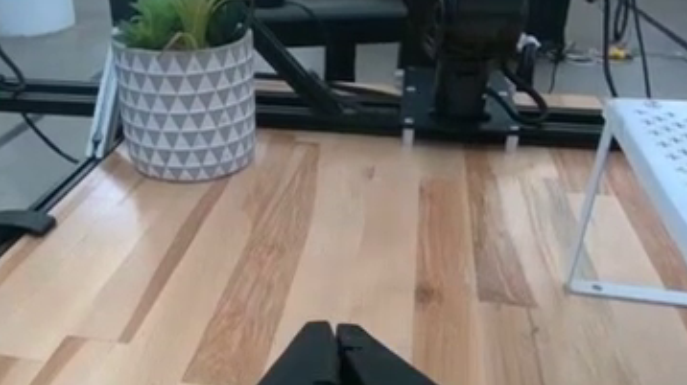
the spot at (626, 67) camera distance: 3.513 meters.
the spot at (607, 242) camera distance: 0.516 meters.
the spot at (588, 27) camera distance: 3.866 meters.
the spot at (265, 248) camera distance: 0.487 meters.
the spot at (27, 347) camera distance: 0.366 meters.
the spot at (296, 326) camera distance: 0.403 meters.
